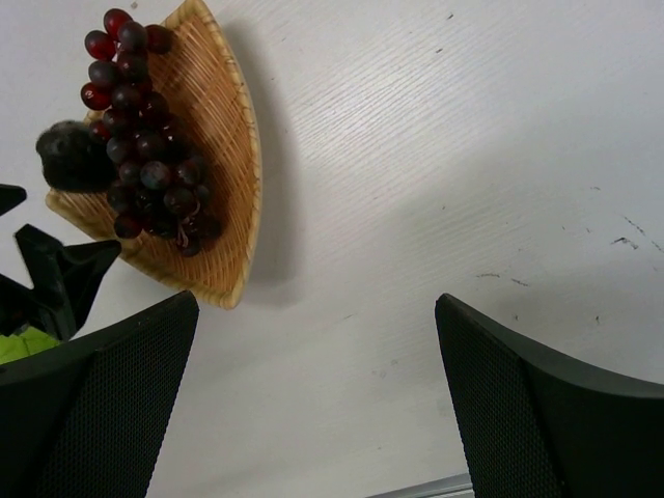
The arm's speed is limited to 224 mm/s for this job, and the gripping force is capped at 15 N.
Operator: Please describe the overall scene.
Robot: A woven basket holding a bunch of dark grapes rests on a pale, scuffed surface, with a dark rounded object beside the grapes. Black mechanical parts reach in from the left, and two dark gripper fingers extend from the lower edge. Most of the surface to the right is empty.
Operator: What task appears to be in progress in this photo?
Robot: Handling items at a basket.
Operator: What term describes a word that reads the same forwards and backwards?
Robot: Such a word is called a palindrome.
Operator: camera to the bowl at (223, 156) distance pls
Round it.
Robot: About 33 cm
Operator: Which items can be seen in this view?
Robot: The view shows a woven basket, a bunch of dark red grapes, a dark rounded object, black gripper parts, a bright green item at the edge and a pale tabletop.
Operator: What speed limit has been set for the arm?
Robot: The arm's speed limit is set at 224 mm/s.
